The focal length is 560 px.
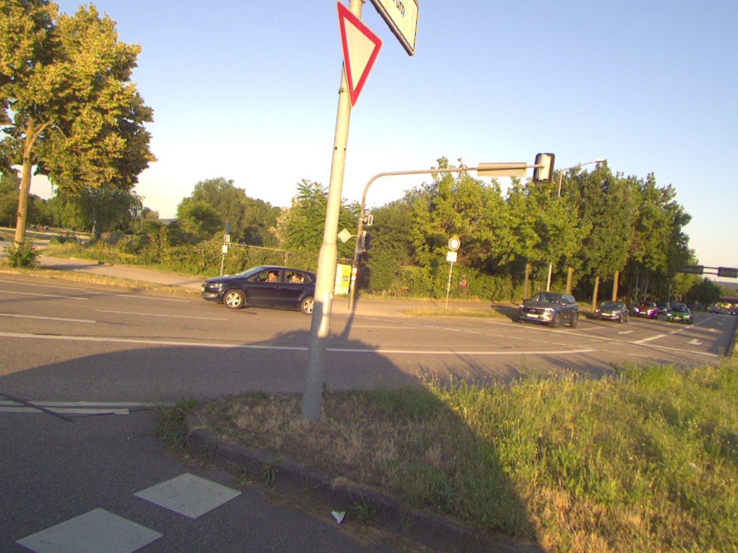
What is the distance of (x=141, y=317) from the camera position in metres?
12.1

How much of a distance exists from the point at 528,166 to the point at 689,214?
45.1 meters

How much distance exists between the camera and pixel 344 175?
15.9ft

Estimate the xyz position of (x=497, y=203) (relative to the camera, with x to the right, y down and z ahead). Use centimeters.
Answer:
(772, -424, 3402)

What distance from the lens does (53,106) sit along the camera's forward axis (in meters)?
17.7

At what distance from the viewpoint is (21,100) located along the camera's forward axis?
17.7 metres

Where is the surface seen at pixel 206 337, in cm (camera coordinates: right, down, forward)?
(-302, 109, 1033)

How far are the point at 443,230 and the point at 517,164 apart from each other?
15.1m

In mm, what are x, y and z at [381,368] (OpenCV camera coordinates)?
(206, 1445, 9171)

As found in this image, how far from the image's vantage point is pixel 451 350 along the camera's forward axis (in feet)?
43.0

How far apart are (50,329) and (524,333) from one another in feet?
54.8

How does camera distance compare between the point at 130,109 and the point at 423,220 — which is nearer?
the point at 130,109

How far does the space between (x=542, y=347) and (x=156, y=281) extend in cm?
1505

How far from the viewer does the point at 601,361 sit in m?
14.5

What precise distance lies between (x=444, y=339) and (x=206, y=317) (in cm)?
629

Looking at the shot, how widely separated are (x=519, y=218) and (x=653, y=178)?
2994cm

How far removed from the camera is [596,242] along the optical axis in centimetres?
4014

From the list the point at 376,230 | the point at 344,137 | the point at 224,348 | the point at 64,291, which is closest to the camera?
the point at 344,137

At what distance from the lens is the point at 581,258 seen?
41.6 meters

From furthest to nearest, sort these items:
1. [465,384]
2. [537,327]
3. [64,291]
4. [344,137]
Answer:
[537,327] > [64,291] > [465,384] > [344,137]

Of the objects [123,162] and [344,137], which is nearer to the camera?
[344,137]

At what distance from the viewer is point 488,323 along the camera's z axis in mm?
25597

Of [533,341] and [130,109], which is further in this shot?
[130,109]
